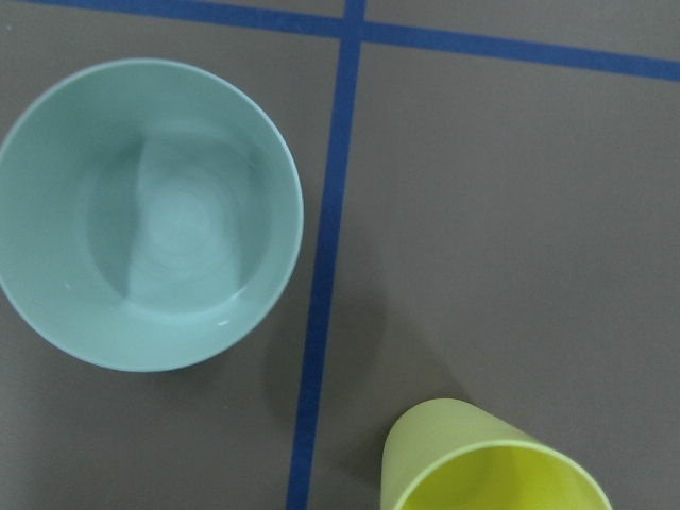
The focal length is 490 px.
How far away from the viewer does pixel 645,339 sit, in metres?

0.224 m

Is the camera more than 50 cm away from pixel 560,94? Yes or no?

no

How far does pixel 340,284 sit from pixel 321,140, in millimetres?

65 mm

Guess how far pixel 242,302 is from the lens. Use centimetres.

21.4 cm

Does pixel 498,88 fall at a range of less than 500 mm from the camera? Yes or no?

yes

